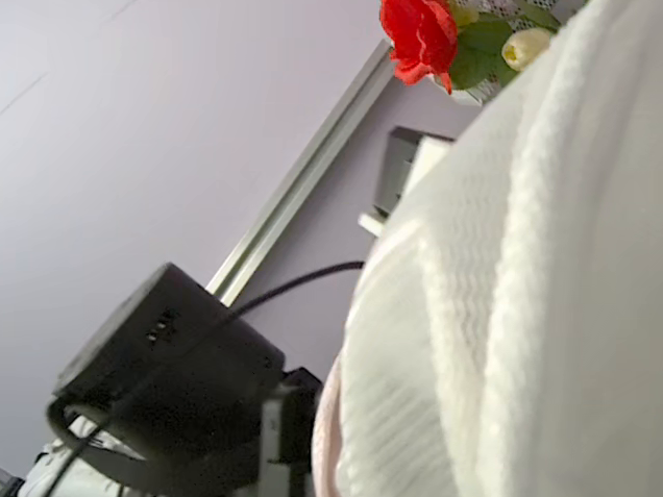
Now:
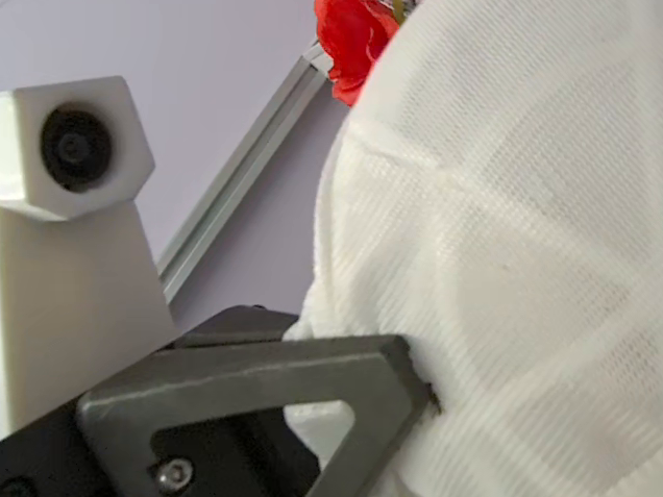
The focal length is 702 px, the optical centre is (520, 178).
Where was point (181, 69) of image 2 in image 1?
[280, 51]
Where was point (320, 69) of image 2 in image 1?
[397, 51]
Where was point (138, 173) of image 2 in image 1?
moved
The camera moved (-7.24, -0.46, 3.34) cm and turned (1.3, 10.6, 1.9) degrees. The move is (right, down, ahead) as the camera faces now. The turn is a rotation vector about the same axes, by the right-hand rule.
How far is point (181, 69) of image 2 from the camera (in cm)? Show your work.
In image 1: (280, 51)
Lens distortion: small, but non-square pixels can throw off triangulation
Depth ≈ 62.2 cm
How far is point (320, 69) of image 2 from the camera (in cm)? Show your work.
In image 1: (397, 51)
Lens distortion: small, but non-square pixels can throw off triangulation
Depth ≈ 63.5 cm
